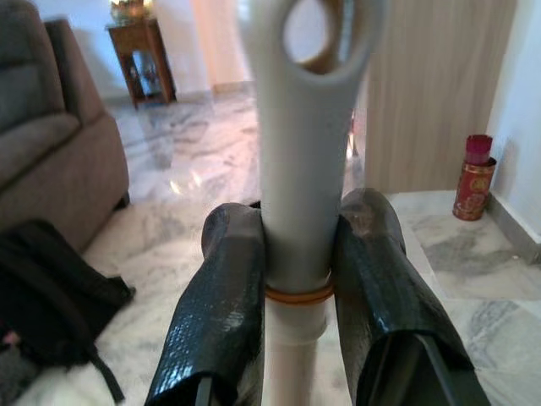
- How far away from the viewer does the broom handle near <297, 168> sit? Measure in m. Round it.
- 0.08 m
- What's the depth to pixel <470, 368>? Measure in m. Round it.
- 0.08 m
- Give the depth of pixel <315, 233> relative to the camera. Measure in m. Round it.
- 0.08 m
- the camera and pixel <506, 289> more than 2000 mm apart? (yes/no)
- No
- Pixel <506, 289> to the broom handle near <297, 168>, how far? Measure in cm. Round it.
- 121 cm
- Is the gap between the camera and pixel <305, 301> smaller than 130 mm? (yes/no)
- Yes
